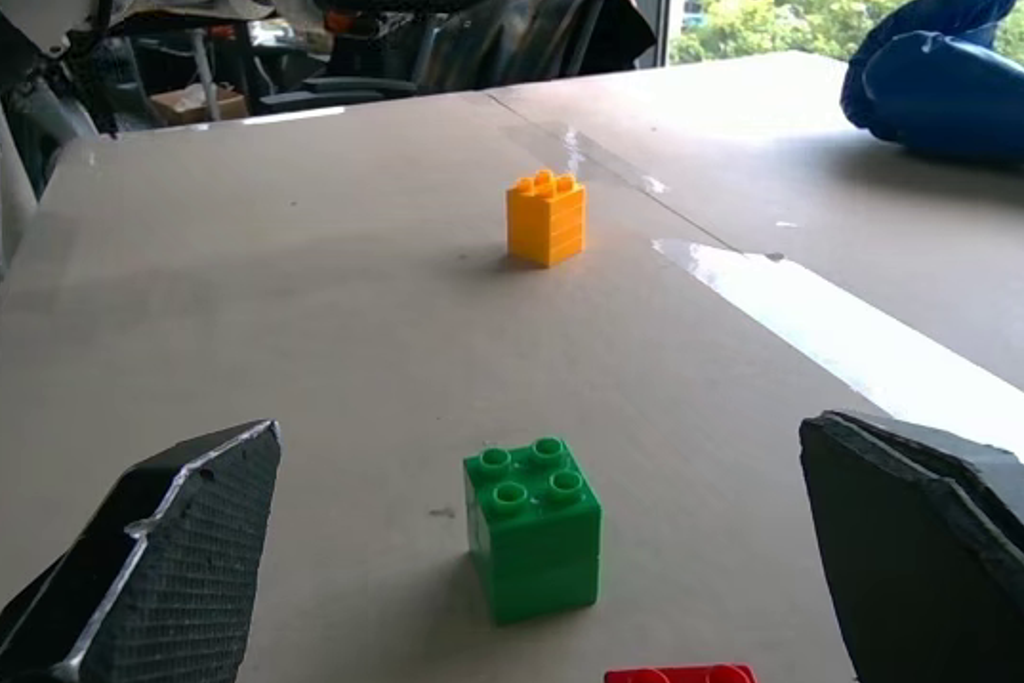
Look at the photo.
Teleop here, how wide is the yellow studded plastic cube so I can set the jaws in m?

Roughly 0.042 m.

